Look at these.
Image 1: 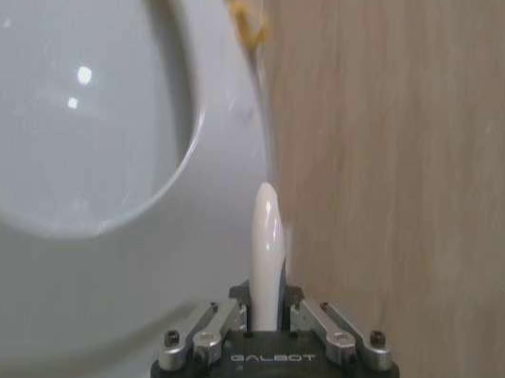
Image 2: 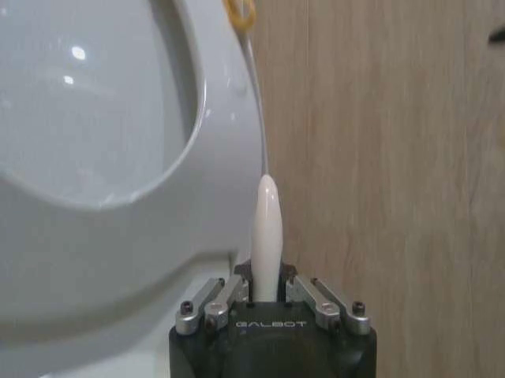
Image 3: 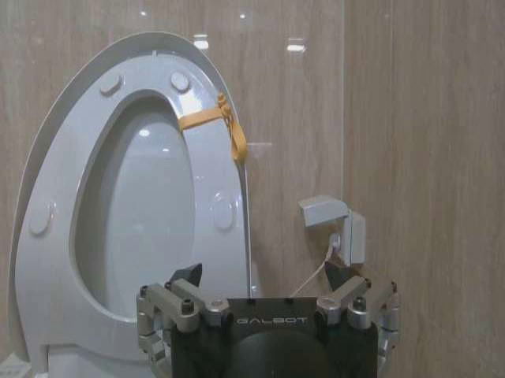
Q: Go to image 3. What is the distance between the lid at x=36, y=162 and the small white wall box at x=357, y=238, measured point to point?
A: 67.6 cm.
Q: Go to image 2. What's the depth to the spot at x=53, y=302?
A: 19.7 cm.
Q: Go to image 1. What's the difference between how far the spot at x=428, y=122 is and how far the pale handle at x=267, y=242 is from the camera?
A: 33.4 cm.
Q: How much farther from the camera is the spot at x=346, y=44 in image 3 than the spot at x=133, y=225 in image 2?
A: 51.2 cm.
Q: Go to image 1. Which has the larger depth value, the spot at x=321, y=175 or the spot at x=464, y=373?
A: The spot at x=321, y=175.
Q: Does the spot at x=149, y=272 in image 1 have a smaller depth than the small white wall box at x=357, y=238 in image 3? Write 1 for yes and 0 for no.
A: 1
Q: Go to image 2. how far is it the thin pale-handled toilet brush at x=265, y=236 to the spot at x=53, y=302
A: 17.1 cm.
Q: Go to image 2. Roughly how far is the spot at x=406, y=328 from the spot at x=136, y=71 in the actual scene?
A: 51.4 cm.
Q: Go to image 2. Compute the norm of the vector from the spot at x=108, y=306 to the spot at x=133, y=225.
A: 6.0 cm.
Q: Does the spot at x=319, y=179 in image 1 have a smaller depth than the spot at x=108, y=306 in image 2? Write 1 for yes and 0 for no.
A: 0
